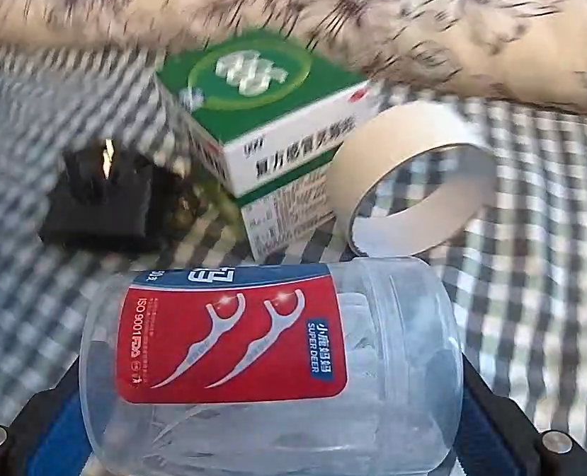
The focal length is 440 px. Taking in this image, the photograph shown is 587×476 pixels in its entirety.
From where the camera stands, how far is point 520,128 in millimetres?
267

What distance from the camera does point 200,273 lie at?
10.8 cm

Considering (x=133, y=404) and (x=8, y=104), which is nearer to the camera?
(x=133, y=404)

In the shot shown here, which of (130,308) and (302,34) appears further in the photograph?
(302,34)

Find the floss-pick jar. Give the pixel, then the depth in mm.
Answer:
[270, 378], 90 mm

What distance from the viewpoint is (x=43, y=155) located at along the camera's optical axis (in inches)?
11.37

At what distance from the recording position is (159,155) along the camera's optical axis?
0.916 feet

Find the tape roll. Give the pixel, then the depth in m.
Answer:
(415, 180), 0.256 m

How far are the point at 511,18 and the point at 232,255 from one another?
256 millimetres

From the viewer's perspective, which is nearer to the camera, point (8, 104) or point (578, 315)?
point (578, 315)

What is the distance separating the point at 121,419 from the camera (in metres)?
0.087

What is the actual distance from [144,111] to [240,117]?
16.5 centimetres

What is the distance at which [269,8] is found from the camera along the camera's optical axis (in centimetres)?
30.4

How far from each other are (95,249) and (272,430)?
18.4 cm

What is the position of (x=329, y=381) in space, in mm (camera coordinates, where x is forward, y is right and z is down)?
(91, 8, 31)

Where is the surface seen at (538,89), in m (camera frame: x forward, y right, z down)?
(0.270, 0.180, -0.107)

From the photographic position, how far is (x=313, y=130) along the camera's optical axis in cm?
18.5

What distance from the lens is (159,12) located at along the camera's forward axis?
0.325 meters

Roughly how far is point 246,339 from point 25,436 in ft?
0.172
